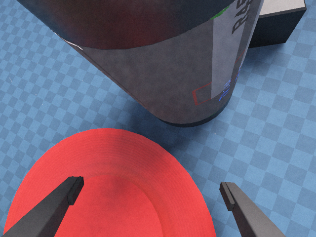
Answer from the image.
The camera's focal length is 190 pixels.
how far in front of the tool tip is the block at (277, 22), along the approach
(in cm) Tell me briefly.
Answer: Measured along the approach axis, the fingertips are short of the block at (277, 22) by 4.1cm.
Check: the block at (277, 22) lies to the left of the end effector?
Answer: no
